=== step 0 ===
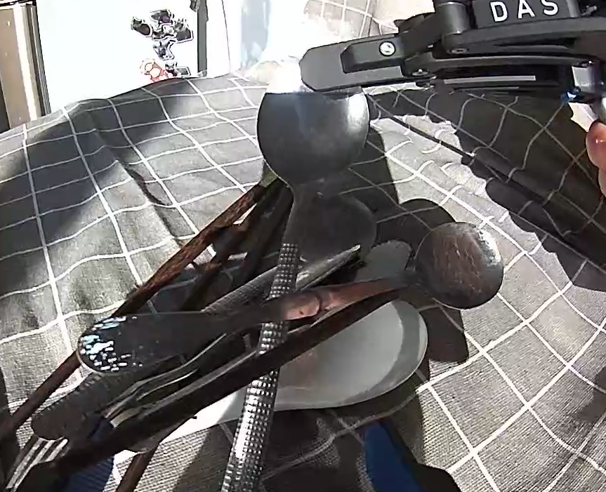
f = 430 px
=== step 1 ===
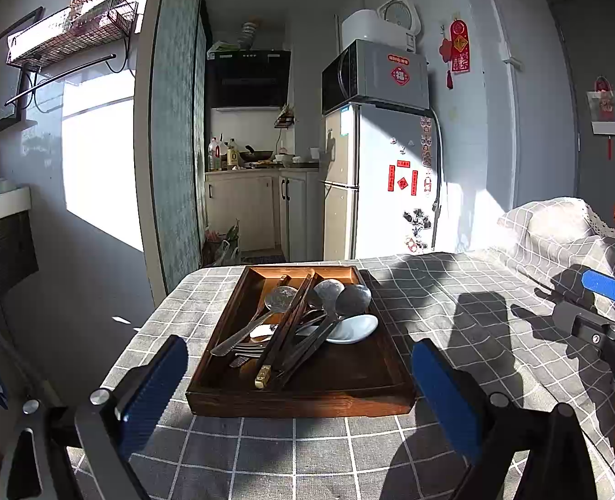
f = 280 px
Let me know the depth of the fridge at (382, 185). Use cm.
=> approximately 99cm
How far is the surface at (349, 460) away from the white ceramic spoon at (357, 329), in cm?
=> approximately 14cm
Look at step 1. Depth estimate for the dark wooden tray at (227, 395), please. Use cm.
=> approximately 18cm
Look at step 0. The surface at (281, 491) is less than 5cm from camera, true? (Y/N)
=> N
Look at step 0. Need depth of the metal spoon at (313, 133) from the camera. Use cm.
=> approximately 17cm
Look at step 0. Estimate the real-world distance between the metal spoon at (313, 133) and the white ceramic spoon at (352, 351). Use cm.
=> approximately 9cm
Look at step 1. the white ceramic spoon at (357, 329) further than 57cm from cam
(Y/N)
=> N
